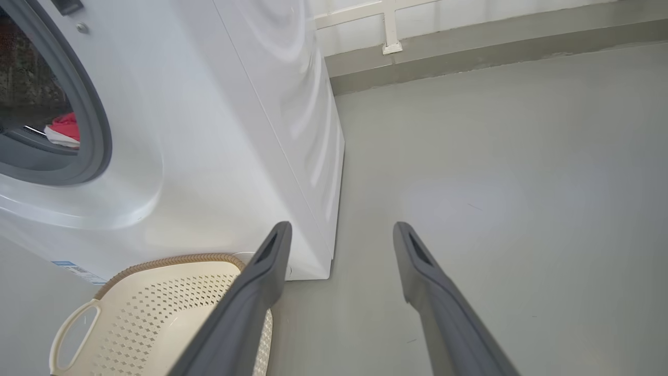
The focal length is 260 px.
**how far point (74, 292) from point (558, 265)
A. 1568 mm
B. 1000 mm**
B. 1000 mm

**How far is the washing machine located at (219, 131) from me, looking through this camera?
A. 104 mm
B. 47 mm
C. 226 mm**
C. 226 mm

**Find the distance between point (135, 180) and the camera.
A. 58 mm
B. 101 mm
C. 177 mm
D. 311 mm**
D. 311 mm

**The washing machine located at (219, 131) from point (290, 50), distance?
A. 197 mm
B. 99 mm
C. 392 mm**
A. 197 mm

